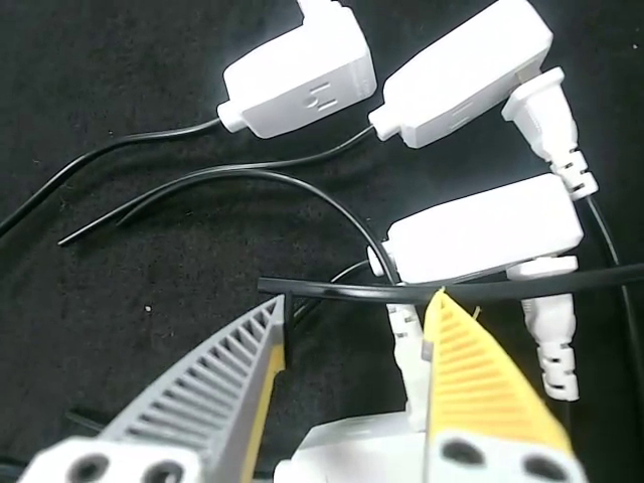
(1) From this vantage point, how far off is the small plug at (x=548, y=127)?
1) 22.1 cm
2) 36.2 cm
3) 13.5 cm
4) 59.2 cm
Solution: 3
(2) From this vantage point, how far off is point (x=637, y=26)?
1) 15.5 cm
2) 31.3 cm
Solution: 1
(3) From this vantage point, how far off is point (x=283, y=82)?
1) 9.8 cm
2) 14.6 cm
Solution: 2
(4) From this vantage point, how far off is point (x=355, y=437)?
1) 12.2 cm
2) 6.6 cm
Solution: 1
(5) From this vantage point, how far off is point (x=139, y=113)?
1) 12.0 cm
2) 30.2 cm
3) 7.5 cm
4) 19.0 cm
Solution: 4
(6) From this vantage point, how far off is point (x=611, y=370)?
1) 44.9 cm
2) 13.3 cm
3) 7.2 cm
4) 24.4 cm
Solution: 2
